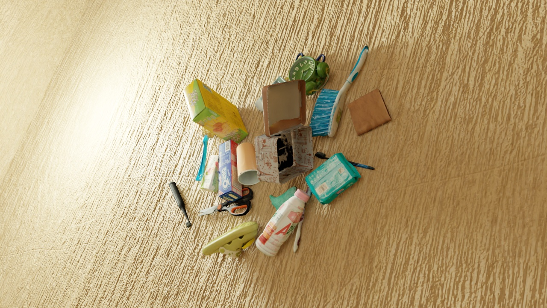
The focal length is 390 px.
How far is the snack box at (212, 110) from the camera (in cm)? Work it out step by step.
Opposite edges: (183, 90), (246, 136)
Real span across the view ≈ 26.1 cm
Span in the image = √((246 − 183)² + (136 − 90)²) = 78 px
Distance from the camera = focal length × real span ÷ span in the image = 390 × 26.1 ÷ 78 = 130.5 cm
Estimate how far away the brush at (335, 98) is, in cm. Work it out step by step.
Opposite edges: (365, 45), (328, 136)
Real span across the view ≈ 29.1 cm
Span in the image = √((365 − 328)² + (136 − 45)²) = 98 px
Distance from the camera = focal length × real span ÷ span in the image = 390 × 29.1 ÷ 98 = 115.8 cm
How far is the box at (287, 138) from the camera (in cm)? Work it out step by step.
Opposite edges: (277, 82), (286, 182)
Real span across the view ≈ 27.1 cm
Span in the image = √((286 − 277)² + (182 − 82)²) = 100 px
Distance from the camera = focal length × real span ÷ span in the image = 390 × 27.1 ÷ 100 = 105.7 cm
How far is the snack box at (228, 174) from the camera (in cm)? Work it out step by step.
Opposite edges: (230, 140), (230, 201)
Real span across the view ≈ 19.7 cm
Span in the image = 201 − 140 = 61 px
Distance from the camera = focal length × real span ÷ span in the image = 390 × 19.7 ÷ 61 = 126.0 cm
